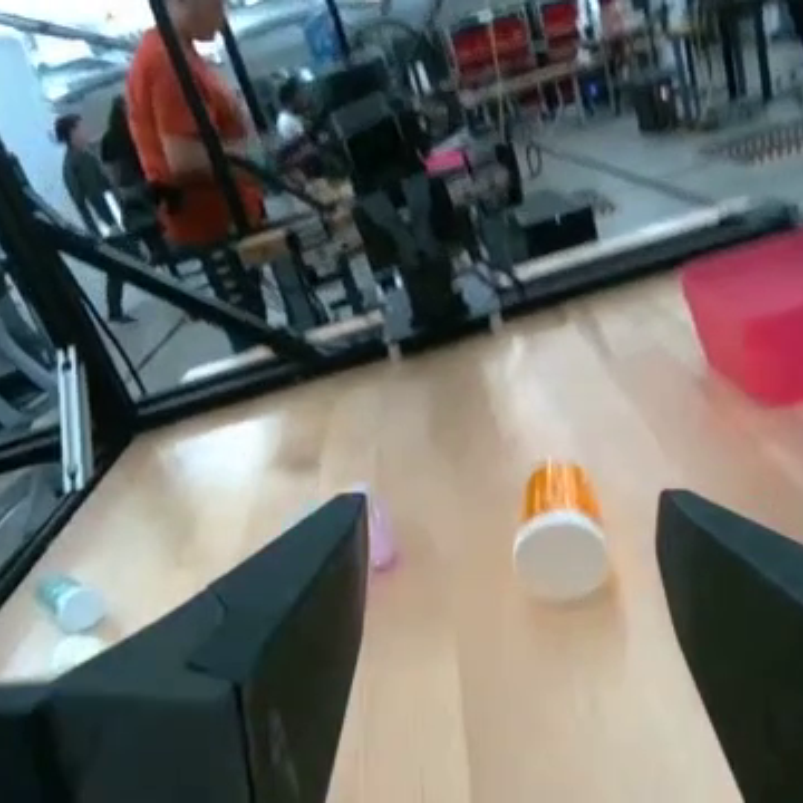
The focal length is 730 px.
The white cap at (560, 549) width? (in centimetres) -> 4.2 centimetres
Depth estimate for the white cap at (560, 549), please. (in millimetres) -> 335 millimetres
